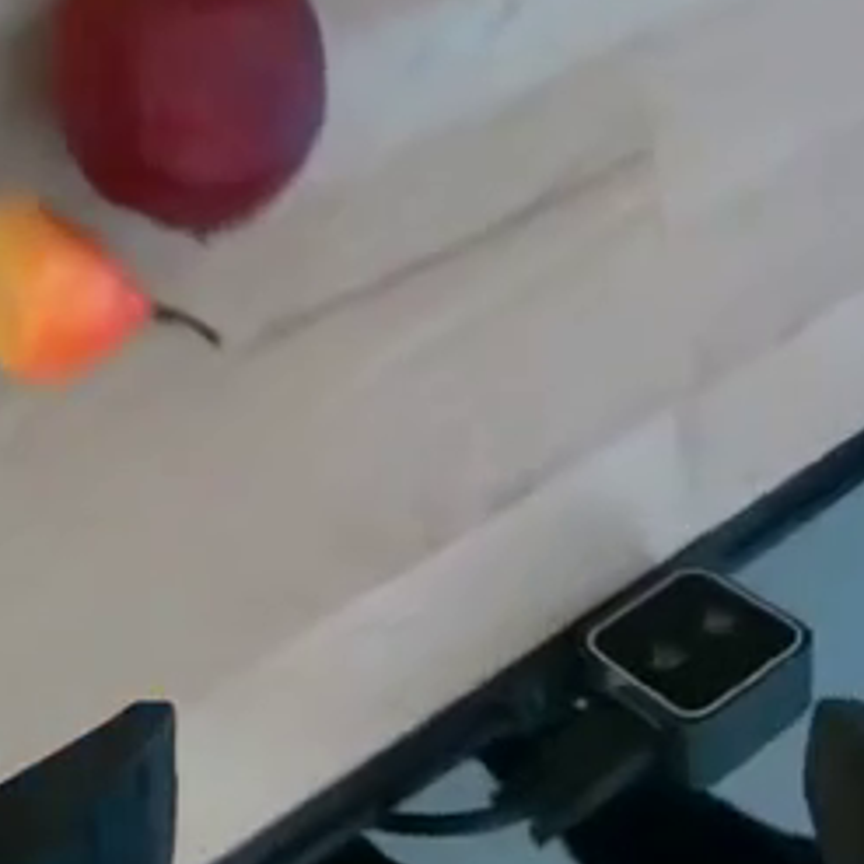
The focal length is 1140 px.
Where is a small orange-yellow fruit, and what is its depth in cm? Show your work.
Location: (43, 292)
Endpoints: (13, 376), (109, 251)
Span in pixels = sqrt((109 - 13)^2 + (376 - 251)^2) = 158 px
Actual span: about 2.6 cm
Depth = focal length * actual span / span in pixels = 1140 * 2.6 / 158 = 18.8 cm
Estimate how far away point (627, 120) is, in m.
0.27
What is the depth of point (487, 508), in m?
0.29
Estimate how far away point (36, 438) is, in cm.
21.9
